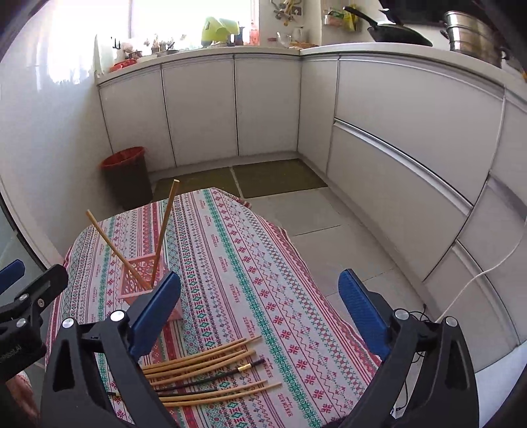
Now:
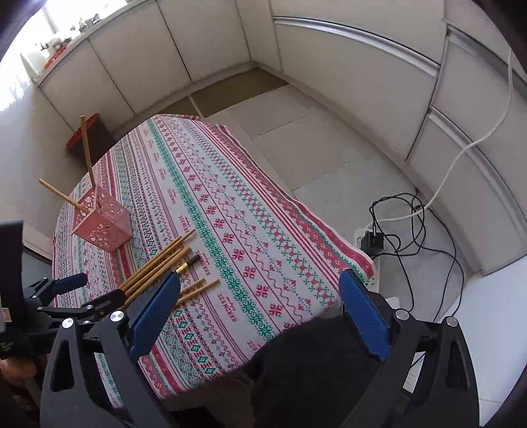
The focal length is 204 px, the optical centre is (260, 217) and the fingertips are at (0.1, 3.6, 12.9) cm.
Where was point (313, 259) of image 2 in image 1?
[360, 372]
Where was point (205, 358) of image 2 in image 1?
out of view
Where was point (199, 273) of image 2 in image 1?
[261, 375]
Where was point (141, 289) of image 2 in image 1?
[188, 375]
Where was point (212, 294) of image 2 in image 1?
[273, 393]
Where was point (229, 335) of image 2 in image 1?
[283, 426]
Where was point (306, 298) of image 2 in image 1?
[350, 399]
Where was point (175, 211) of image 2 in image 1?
[238, 310]
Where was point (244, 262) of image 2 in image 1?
[306, 371]
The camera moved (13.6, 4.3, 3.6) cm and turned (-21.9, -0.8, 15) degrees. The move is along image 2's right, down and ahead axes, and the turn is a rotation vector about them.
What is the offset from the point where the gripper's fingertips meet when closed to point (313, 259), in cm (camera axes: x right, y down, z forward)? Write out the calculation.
Match in image 1: (360, 372)
Lens distortion: too large to triangulate
Estimated depth ≈ 24.1 cm
Right of the camera ≈ 6.6 cm
Down from the camera ≈ 5.1 cm
Offset = (right, down, depth) - fingertips = (6.6, 5.1, 24.1) - (0.1, 3.6, 12.9) = (6.5, 1.5, 11.2) cm
Is that point where the fingertips would close? no
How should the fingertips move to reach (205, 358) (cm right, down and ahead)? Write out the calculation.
Match in image 1: out of view, so can't triangulate
Estimated depth ≈ 20.7 cm
Right of the camera ≈ -7.0 cm
Down from the camera ≈ 17.9 cm
Offset = (right, down, depth) - fingertips = (-7.0, 17.9, 20.7) - (0.1, 3.6, 12.9) = (-7.1, 14.3, 7.8) cm
Is that point where the fingertips would close? no
